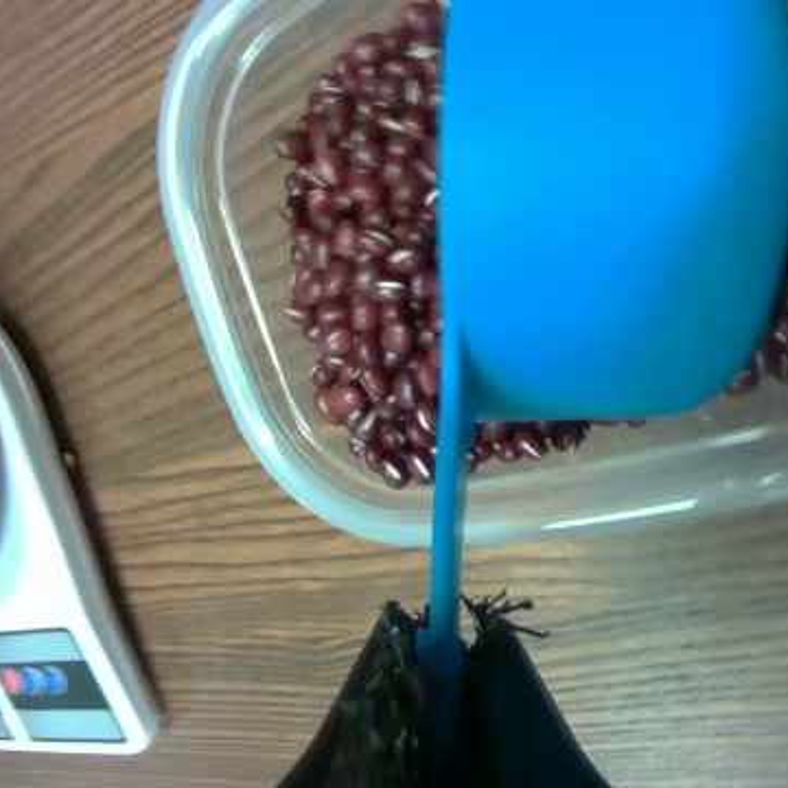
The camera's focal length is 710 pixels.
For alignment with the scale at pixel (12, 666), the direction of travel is left.
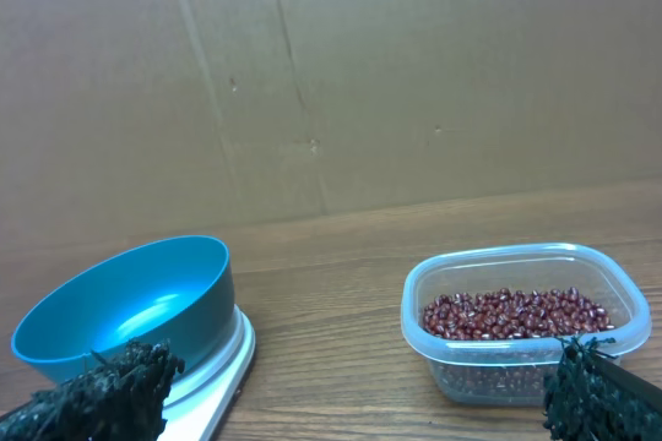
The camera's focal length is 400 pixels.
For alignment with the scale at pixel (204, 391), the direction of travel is left.
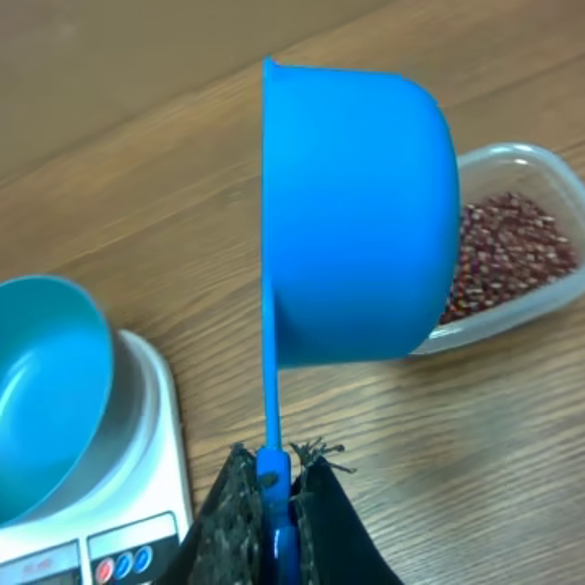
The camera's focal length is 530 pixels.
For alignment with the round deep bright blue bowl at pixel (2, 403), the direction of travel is left.
